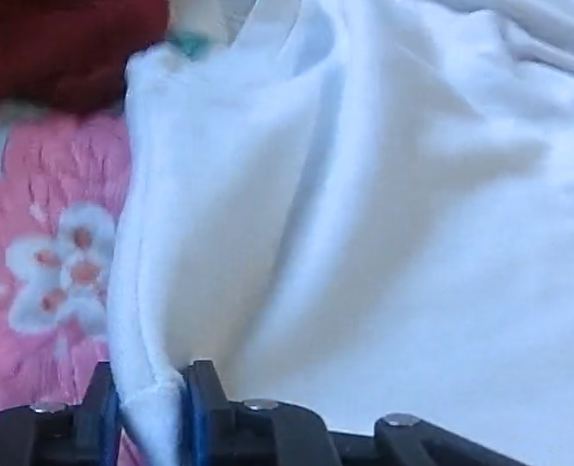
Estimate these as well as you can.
please estimate depth for the white shirt at (440,214)
Roughly is fine. Approximately 0.24 m.
I need to know which of point (198,67) and point (445,425) is farther from the camera. Point (198,67).
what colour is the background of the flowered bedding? pink
How far from the camera would you say point (387,111) is? Roughly is fine. Approximately 0.25 m.
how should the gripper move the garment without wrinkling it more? Pinch it lightly at the seamed edge and lift slowly so the fabric hangs free.
Estimate the distance between the camera and point (70,197). Roughly is fine. Approximately 0.22 m.
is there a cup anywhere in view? no, none visible
